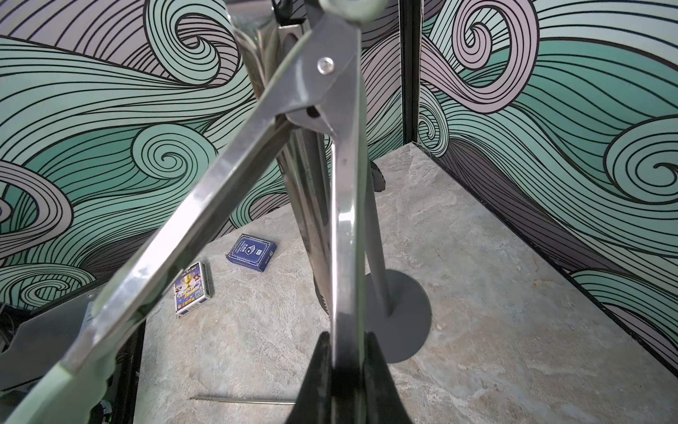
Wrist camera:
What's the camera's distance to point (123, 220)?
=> 20.0 inches
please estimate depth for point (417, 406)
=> 12.7 inches
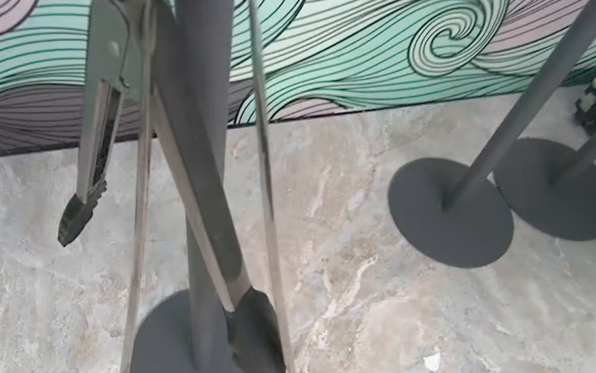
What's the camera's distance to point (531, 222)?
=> 23.5 inches
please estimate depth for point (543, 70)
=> 16.6 inches
